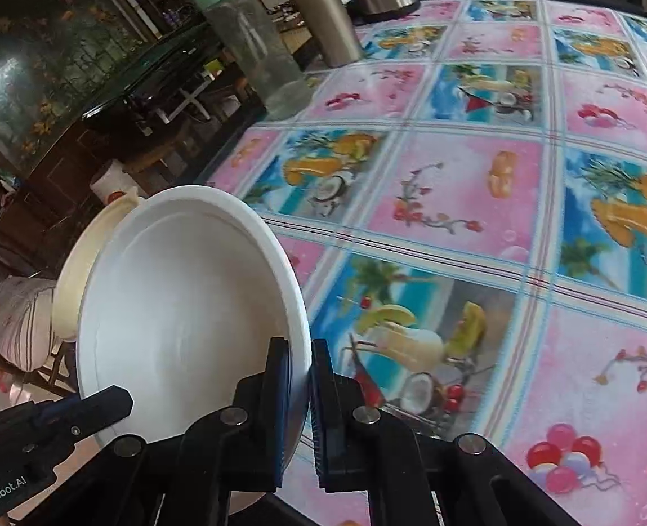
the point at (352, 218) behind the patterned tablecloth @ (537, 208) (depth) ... 6.6 cm
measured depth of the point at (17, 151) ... 188.1 cm
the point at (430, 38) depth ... 42.4 cm
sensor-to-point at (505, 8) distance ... 41.2 cm
